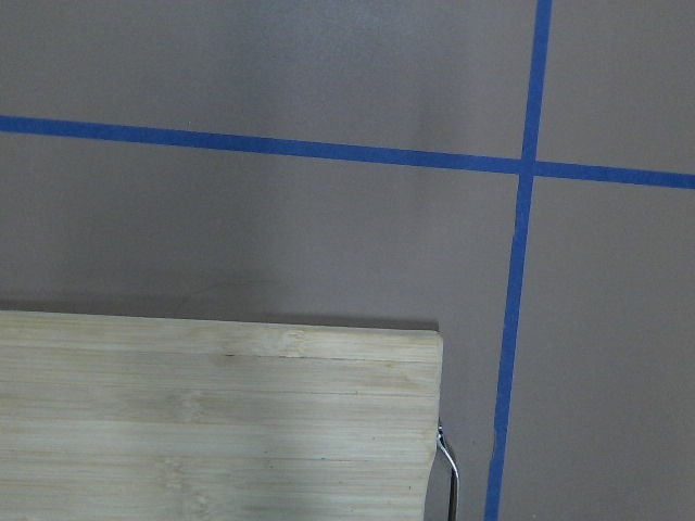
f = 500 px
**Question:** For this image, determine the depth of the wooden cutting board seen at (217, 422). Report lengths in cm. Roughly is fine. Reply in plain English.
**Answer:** The camera sees the wooden cutting board seen at (217, 422) at a depth of 32 cm.

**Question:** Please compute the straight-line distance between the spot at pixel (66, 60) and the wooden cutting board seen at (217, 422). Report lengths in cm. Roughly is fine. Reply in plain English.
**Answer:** The 3D distance between the spot at pixel (66, 60) and the wooden cutting board seen at (217, 422) comes to 25 cm.

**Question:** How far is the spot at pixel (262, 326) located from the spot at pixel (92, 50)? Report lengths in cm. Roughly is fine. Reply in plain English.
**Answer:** A string stretched from the spot at pixel (262, 326) to the spot at pixel (92, 50) would measure 21 cm.

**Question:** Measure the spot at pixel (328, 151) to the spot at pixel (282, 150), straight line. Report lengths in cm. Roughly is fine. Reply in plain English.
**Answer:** The segment joining the spot at pixel (328, 151) and the spot at pixel (282, 150) has a length of 3 cm.

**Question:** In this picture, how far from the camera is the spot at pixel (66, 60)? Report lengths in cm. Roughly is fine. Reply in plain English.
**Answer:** The estimated depth of the spot at pixel (66, 60) from the camera is 32 cm.

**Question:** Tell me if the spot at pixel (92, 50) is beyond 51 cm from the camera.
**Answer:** Nope.

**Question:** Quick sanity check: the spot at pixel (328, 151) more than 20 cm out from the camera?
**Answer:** Yep.

